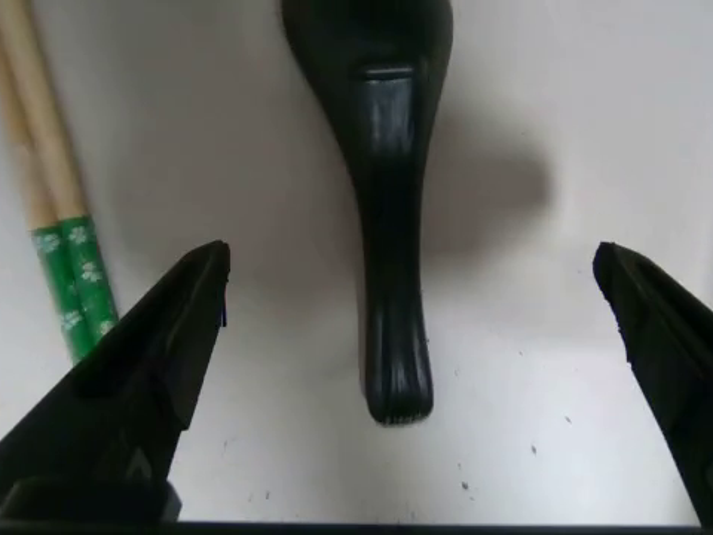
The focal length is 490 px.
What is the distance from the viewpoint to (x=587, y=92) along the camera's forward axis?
0.15 meters

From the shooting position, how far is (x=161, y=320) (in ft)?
0.30

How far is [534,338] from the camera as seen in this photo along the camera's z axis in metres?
0.17

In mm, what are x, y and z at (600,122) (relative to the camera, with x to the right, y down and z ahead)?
(79, -47, 154)

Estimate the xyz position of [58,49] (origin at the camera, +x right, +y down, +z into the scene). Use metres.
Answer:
(-0.086, -0.063, 0.144)

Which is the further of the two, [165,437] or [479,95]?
[479,95]

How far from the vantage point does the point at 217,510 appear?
0.553 ft

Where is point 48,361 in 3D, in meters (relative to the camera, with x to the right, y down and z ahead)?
(-0.097, 0.030, 0.157)

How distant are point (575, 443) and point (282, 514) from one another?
109mm

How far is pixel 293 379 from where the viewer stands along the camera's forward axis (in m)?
0.17

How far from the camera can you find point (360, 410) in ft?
0.56

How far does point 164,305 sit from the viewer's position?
95mm

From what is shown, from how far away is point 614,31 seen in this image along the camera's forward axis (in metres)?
0.15

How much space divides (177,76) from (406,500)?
0.16 m

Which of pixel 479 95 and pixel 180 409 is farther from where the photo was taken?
pixel 479 95

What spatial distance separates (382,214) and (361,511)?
108 mm

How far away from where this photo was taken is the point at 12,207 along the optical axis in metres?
0.15

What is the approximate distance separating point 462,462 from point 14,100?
0.597 feet

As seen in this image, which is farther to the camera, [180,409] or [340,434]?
[340,434]

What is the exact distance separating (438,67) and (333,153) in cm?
4.1

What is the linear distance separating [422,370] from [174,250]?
0.09 metres
